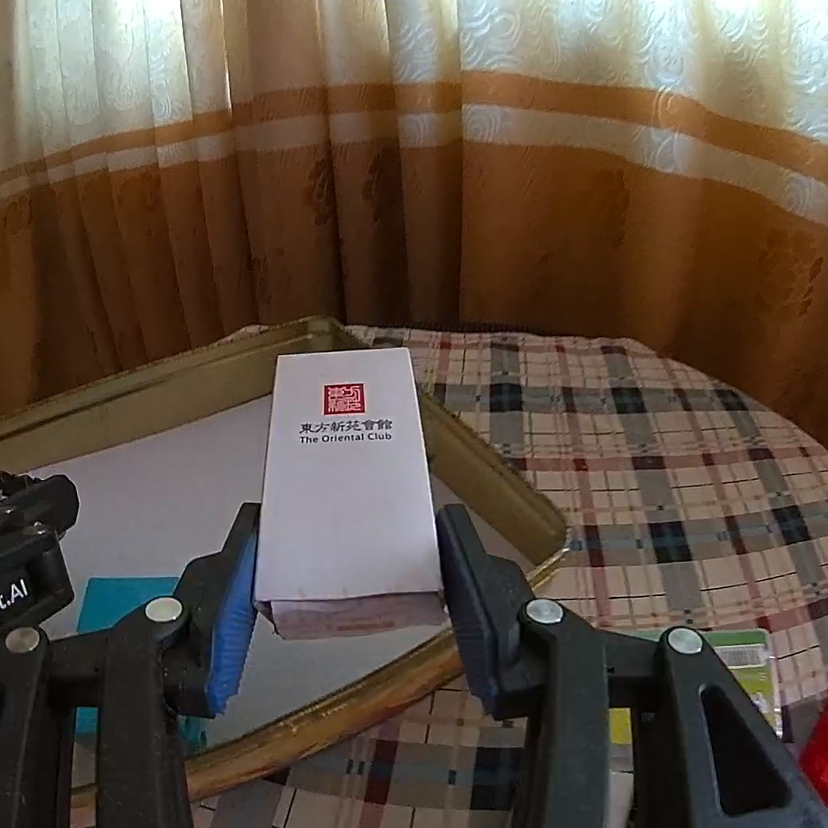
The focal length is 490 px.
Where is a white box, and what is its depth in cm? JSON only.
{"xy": [346, 555], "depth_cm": 10.0}
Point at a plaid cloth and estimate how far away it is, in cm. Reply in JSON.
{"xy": [708, 516], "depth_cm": 19.6}
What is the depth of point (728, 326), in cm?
35.0
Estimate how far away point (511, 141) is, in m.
0.37
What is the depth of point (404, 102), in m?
0.41
